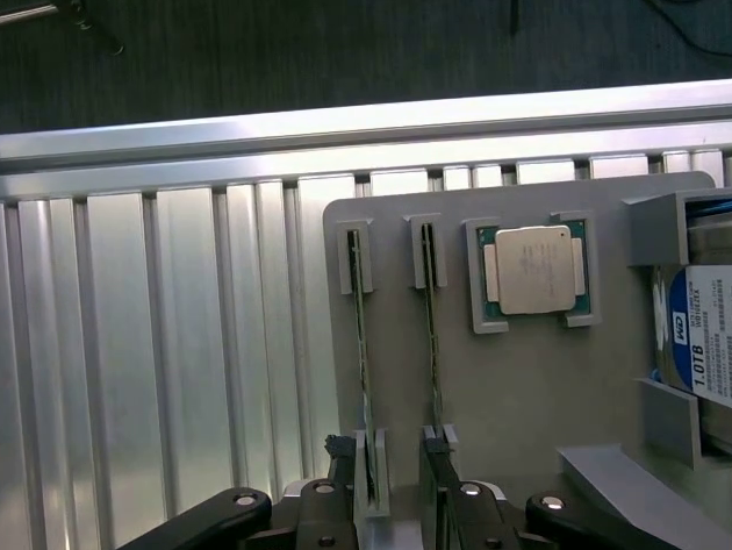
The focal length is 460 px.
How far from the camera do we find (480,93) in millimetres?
1089

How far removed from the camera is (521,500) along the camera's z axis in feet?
0.791

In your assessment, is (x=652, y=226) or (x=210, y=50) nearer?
(x=652, y=226)

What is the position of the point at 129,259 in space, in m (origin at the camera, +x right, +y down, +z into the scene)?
(-0.132, -0.008, 0.254)

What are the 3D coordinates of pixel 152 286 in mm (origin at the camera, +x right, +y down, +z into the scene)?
(-119, 7, 255)

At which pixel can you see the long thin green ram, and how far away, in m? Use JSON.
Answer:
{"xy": [361, 344], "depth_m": 0.229}

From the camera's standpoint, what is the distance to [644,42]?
1.095 meters

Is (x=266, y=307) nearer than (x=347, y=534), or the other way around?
(x=347, y=534)

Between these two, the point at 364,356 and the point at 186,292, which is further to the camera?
the point at 186,292

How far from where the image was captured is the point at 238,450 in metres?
0.253

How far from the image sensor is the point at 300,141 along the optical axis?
25.5cm

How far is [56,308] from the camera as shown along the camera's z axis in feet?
0.838

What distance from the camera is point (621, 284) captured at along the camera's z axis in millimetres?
240

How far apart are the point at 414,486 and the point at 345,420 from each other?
0.051m

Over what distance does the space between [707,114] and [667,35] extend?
111.4 centimetres

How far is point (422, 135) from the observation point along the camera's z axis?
0.254 meters

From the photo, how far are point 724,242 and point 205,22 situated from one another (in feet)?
3.961

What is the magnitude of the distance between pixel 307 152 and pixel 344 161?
0.069ft

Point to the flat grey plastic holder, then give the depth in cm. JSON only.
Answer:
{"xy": [516, 402], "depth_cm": 24.1}
